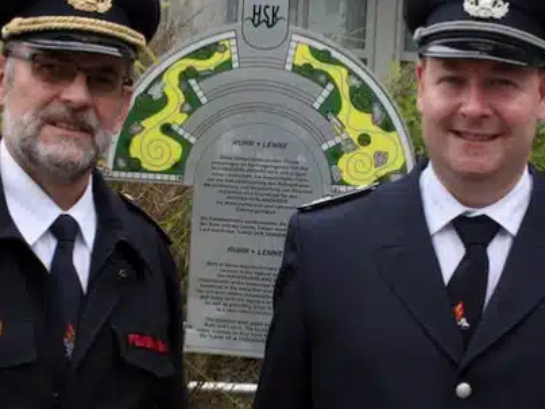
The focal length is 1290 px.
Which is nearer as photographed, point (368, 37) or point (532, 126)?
point (532, 126)

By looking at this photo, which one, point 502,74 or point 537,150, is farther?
point 537,150

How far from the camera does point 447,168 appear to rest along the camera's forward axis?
267cm

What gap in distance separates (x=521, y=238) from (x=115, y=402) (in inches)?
36.9

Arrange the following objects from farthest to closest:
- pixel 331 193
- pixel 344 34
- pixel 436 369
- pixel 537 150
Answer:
pixel 344 34 → pixel 537 150 → pixel 331 193 → pixel 436 369

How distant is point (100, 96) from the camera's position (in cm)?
292

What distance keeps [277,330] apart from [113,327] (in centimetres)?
36

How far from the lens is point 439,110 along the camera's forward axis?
266 centimetres

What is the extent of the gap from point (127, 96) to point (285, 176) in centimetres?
147

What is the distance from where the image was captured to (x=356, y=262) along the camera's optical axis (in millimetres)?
2719

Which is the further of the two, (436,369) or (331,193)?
(331,193)

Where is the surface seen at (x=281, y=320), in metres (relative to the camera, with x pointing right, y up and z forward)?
(0.02, -0.25, 2.74)

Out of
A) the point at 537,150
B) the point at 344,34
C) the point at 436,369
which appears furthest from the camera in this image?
the point at 344,34

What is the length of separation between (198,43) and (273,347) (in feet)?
6.32

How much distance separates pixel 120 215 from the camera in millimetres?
2994

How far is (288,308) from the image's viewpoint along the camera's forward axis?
8.97ft

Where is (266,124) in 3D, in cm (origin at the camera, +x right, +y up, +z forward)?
(-2, 27, 443)

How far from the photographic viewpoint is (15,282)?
2696 mm

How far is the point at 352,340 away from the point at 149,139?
6.58 ft

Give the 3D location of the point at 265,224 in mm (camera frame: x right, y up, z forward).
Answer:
(-26, -70, 4429)

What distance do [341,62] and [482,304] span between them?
1.96 m

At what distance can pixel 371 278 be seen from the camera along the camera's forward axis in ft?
8.84

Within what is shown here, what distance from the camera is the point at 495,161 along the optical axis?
2.63 m
